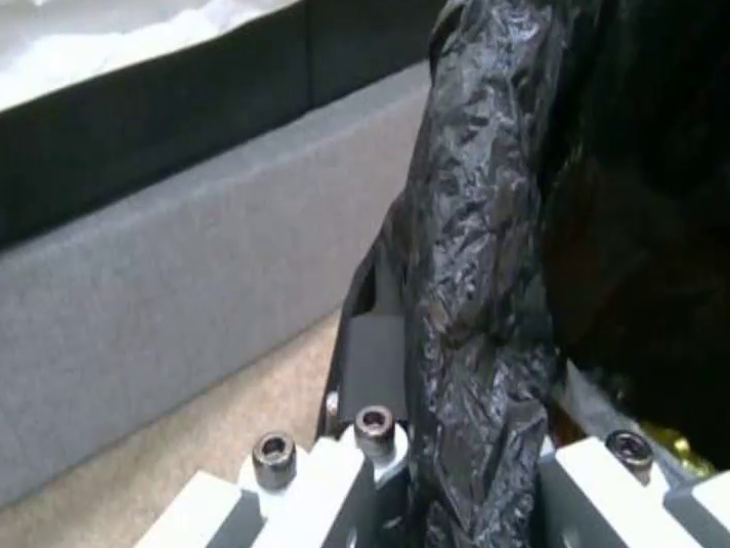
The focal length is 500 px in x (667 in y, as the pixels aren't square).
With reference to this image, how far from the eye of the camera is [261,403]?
52.3cm

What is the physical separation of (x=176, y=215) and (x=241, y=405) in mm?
168

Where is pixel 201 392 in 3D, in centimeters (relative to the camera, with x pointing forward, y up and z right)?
(52.2, -9.3, -17.1)

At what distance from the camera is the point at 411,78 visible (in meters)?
0.622

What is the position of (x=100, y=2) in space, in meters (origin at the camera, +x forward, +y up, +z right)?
(0.306, 0.122, -0.158)

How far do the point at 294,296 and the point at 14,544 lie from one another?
0.300 metres

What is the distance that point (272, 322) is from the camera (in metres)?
0.552

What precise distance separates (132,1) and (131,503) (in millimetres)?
314

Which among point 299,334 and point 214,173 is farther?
point 299,334

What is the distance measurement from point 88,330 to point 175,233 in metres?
0.092

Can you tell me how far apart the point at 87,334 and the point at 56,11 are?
203mm

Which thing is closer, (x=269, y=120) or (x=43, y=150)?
(x=43, y=150)

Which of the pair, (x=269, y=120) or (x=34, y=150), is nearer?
(x=34, y=150)

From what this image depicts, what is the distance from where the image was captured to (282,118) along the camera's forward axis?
499mm

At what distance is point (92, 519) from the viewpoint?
431 millimetres

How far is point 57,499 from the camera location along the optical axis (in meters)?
0.443

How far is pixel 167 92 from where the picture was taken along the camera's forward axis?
15.66 inches

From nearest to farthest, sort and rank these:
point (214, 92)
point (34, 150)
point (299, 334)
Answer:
point (34, 150) → point (214, 92) → point (299, 334)

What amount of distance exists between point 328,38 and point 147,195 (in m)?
0.210

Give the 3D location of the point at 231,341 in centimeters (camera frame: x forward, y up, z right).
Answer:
(52.3, -5.3, -13.9)

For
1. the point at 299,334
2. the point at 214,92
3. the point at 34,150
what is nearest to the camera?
the point at 34,150

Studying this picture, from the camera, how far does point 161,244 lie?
0.431m

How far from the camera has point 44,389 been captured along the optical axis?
410mm
